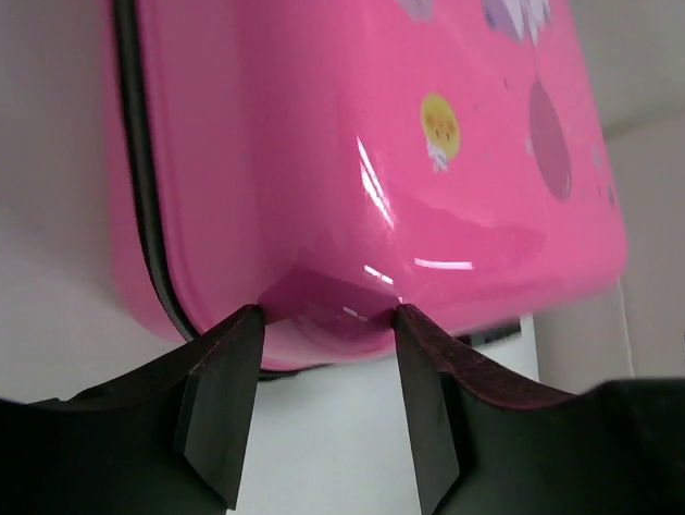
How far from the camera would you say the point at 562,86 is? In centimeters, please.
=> 29 cm
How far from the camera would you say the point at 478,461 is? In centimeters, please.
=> 6 cm
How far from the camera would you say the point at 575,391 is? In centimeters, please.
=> 76 cm
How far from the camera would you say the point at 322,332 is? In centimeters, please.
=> 14 cm
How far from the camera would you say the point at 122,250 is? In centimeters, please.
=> 26 cm
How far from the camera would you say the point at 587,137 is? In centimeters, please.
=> 32 cm
